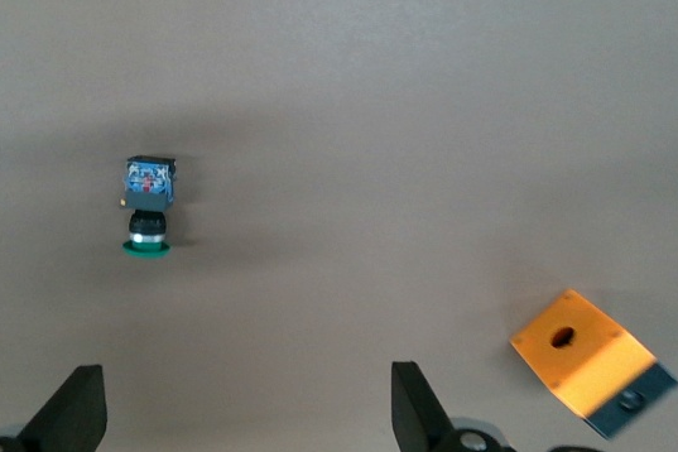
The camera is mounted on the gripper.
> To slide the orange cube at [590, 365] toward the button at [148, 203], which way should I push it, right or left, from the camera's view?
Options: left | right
left
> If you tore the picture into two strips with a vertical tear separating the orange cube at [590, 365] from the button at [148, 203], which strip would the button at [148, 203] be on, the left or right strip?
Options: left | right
left
